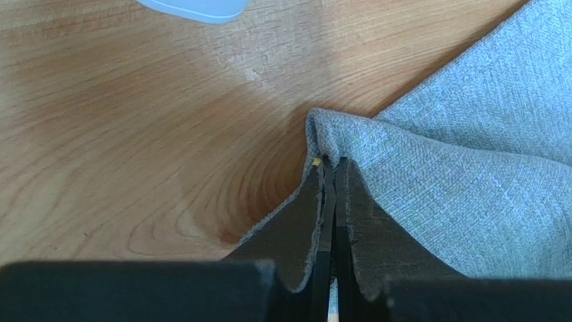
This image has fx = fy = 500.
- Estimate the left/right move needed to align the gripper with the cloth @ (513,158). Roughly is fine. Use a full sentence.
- Relative to the jaws, the side-to-side position of the cloth is 7 cm to the right.
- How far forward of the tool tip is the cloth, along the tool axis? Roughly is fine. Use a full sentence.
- To be level with the cloth, the gripper must still advance 2 cm.
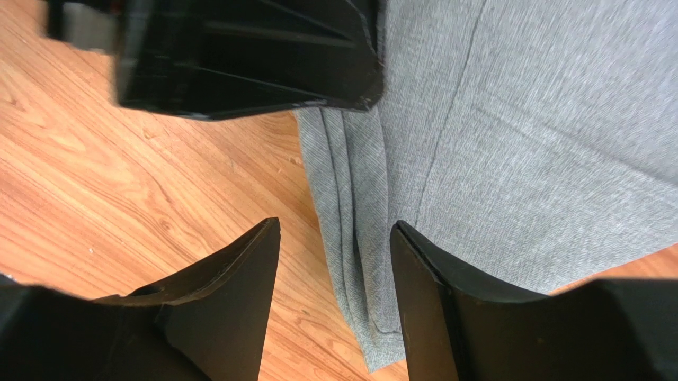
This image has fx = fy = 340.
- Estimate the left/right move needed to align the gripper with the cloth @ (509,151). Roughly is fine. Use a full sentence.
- Relative to the jaws, the side-to-side position of the cloth is 10 cm to the right.
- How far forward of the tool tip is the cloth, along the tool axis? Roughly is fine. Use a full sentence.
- To be level with the cloth, the gripper must still advance 5 cm.
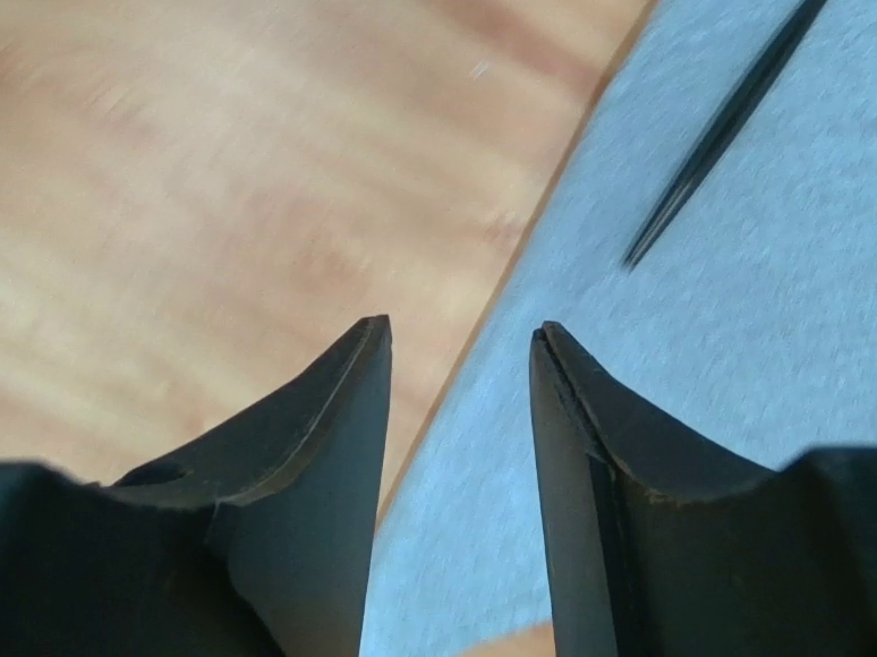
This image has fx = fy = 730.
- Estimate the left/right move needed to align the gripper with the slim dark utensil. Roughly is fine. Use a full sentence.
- Relative to the jaws, the side-to-side position of the slim dark utensil is 10 cm to the right.
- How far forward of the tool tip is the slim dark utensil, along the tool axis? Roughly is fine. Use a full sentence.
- To be level with the slim dark utensil, the gripper must still advance 13 cm.
